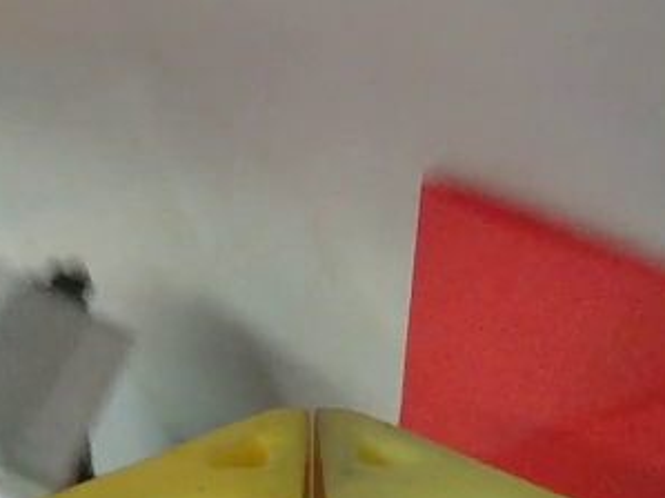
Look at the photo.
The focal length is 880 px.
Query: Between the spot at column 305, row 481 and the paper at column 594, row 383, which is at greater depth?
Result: the paper at column 594, row 383
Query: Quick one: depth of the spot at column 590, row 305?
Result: 13.5cm
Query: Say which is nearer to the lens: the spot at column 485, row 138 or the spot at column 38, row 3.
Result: the spot at column 485, row 138
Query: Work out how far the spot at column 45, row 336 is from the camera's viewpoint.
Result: 14.4cm
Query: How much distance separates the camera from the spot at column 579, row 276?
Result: 13.5cm
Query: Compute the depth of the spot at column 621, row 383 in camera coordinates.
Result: 13.5cm
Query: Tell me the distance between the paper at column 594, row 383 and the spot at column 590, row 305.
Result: 1.2cm
